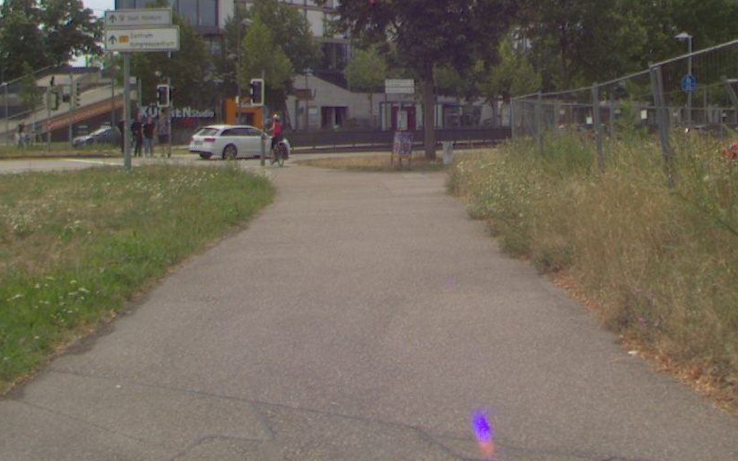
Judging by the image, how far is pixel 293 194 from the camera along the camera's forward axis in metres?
19.3

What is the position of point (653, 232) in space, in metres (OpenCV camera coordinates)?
(2.36, 0.02, 7.33)

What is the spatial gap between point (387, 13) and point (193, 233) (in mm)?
22890

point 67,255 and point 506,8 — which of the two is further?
point 506,8

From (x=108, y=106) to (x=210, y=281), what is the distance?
7388 centimetres

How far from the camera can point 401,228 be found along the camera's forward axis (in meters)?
12.6

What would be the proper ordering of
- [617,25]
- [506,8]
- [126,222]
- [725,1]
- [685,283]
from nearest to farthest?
[685,283] < [126,222] < [506,8] < [617,25] < [725,1]

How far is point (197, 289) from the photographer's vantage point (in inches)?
329

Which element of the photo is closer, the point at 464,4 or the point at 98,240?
the point at 98,240

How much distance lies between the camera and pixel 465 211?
14.7 m

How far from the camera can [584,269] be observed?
7727 millimetres

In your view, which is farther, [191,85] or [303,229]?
[191,85]

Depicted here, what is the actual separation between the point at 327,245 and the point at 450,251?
5.64 ft

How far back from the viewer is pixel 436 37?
3064 cm

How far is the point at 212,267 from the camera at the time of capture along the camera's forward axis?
957 centimetres

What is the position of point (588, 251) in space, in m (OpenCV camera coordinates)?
(1.87, 0.17, 7.55)

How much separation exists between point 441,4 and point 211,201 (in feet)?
56.5

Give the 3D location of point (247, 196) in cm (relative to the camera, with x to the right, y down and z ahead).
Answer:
(-233, -64, 1731)

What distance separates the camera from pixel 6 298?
7.22m

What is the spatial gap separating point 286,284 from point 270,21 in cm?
6557

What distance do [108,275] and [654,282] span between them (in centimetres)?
476

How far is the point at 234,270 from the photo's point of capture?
9.25 meters

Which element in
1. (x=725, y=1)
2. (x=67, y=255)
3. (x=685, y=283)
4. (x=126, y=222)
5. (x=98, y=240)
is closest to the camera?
(x=685, y=283)
